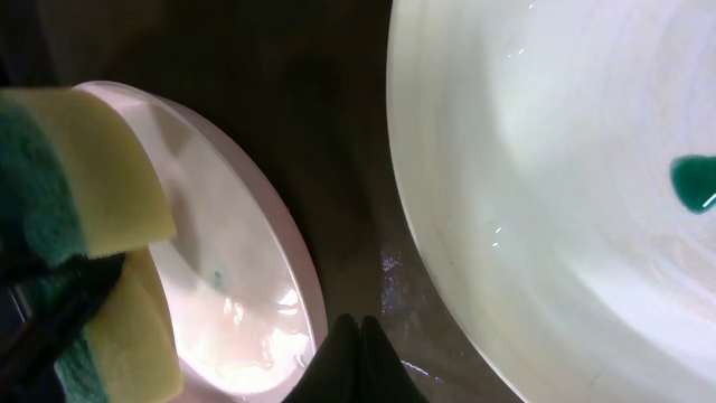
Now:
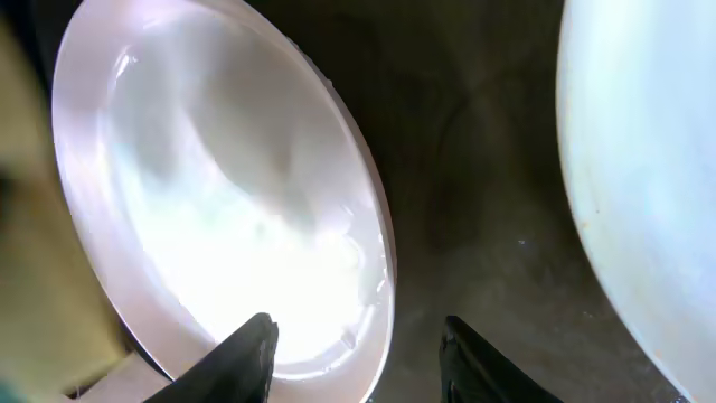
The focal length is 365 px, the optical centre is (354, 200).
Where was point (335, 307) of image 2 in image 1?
[282, 345]
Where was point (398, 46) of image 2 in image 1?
[302, 121]
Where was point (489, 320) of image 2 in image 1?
[410, 348]
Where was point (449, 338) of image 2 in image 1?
on the gripper
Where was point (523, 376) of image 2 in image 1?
on the gripper
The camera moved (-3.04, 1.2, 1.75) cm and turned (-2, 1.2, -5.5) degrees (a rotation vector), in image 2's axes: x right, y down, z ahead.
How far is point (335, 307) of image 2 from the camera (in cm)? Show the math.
Match in image 1: (282, 345)
Lens distortion: small
With the camera's turn undone = (282, 345) rotated by (2, -1.2, 5.5) degrees = (262, 323)
Shift in x = 262 - 335 = -73 px
Pixels from centre = 262 - 354 = -92 px
Depth = (focal length * move right - pixels from centre * move ahead) / shift = (365 * (-3.04) - (-92) * 1.75) / (-73) = (-1109.6 - (-161)) / (-73) = -948.6 / (-73) = 13.0 cm
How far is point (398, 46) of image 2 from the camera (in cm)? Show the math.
Match in image 1: (302, 121)
Lens distortion: small
With the camera's turn undone = (302, 121) rotated by (2, -1.2, 5.5) degrees = (302, 102)
Shift in x = 302 - 398 = -96 px
Pixels from centre = 302 - 354 = -52 px
Depth = (focal length * move right - pixels from centre * move ahead) / shift = (365 * (-3.04) - (-52) * 1.75) / (-96) = (-1109.6 - (-91)) / (-96) = -1018.6 / (-96) = 10.6 cm
